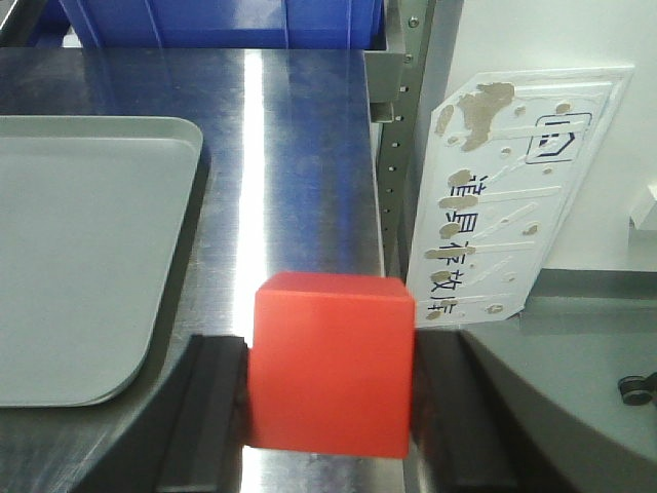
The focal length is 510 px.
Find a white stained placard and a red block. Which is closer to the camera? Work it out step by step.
White stained placard: at (514, 141), depth ≈ 86.1 cm
Red block: at (332, 356), depth ≈ 10.4 cm
Compare the depths: 10.4 < 86.1
Answer: red block
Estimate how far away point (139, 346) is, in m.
0.301
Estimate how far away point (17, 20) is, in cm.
57.6
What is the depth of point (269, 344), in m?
0.104
